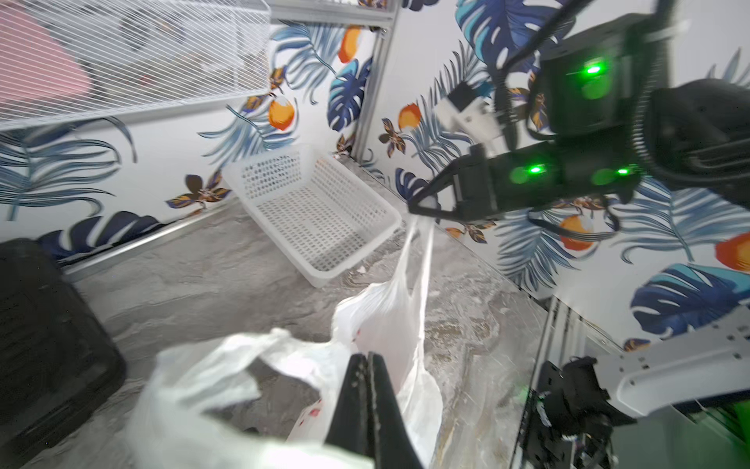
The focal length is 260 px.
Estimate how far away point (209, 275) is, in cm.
50.1
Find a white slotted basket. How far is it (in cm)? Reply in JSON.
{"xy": [324, 217], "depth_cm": 68.4}
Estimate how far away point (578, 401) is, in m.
0.41
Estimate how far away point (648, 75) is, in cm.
18.6
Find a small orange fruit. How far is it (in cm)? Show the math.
Position in the image: (279, 110)
Edges: (271, 124), (290, 103)
Size in the image = sqrt((290 - 271)^2 + (124 - 103)^2) = 28 px
Physical size: about 6.6 cm
Distance from the camera = focal length * physical size / size in the image = 260 * 6.6 / 28 = 61.3 cm
